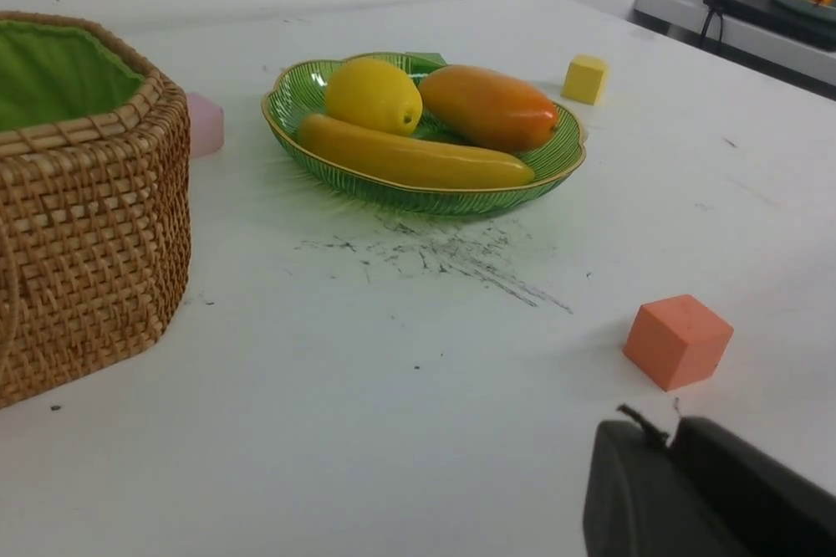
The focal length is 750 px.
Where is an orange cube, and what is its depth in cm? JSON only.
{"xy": [676, 339], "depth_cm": 39.9}
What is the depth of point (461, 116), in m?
0.587
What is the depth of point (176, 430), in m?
0.351
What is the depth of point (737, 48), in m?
1.165
